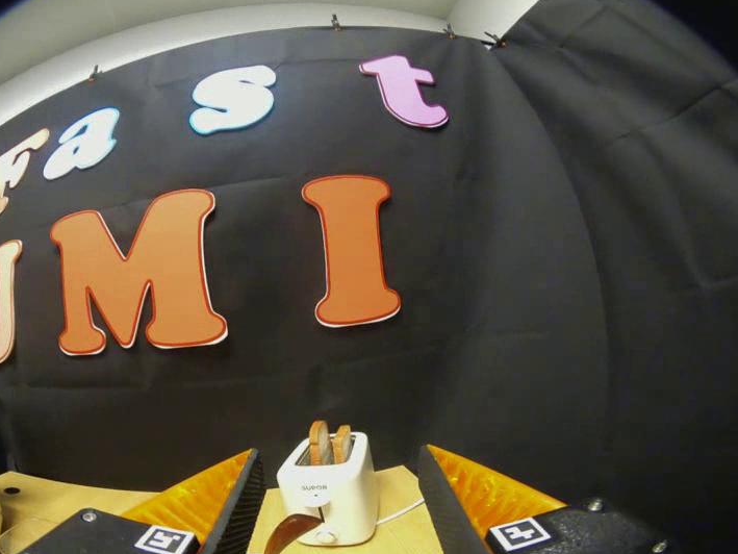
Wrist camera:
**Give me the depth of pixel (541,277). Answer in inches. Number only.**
25.2

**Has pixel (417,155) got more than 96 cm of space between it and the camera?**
no

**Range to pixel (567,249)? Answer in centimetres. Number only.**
66.7

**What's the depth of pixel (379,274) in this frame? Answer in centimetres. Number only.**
56.3

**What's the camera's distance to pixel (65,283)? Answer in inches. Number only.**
15.8

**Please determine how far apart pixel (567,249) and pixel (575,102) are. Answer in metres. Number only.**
0.497

